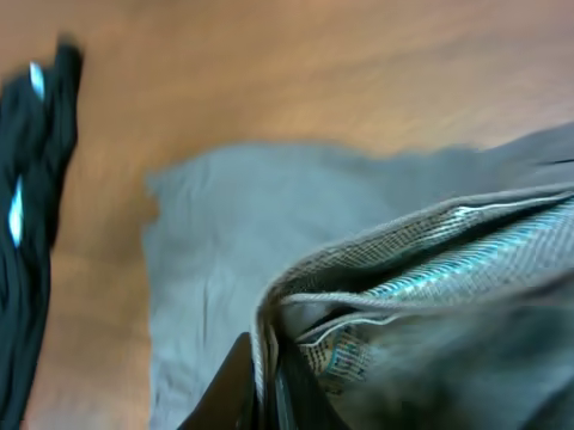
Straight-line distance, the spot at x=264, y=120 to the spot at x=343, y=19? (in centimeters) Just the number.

12.3

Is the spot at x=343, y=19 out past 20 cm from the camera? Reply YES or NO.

YES.

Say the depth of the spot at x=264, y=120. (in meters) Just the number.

0.396

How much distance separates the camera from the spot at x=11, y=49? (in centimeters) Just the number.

71.8

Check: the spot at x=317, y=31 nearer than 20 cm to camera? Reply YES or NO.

NO.

